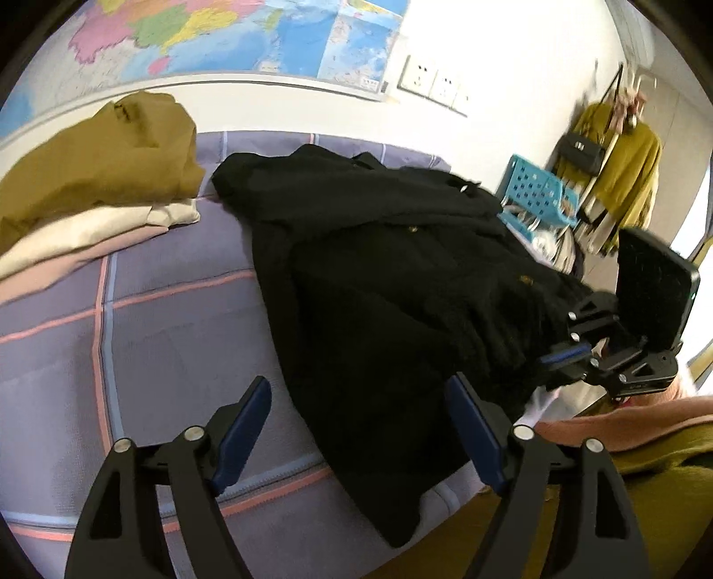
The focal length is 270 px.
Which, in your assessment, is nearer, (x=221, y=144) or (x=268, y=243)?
(x=268, y=243)

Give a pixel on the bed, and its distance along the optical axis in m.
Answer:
[170, 320], 0.164 m

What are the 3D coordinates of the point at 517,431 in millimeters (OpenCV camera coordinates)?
(51, 40, 70)

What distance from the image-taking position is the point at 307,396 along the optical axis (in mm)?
148

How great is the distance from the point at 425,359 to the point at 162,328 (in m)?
0.178

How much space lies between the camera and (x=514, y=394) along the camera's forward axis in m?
0.166

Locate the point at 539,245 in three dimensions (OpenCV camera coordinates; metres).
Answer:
(0.664, -0.221, 0.820)

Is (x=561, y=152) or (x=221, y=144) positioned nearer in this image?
(x=221, y=144)

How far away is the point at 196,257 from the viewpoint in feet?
0.685

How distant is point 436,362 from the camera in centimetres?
15.3

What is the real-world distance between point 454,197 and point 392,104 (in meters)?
0.273

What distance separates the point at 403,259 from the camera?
9.61 inches

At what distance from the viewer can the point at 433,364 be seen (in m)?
0.153

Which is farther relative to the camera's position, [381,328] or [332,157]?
[332,157]

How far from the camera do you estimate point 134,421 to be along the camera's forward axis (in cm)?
11.2

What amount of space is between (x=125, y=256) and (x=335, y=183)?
0.222 meters

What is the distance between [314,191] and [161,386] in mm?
219

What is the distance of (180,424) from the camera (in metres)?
0.124

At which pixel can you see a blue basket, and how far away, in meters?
(535, 195), 0.736 meters
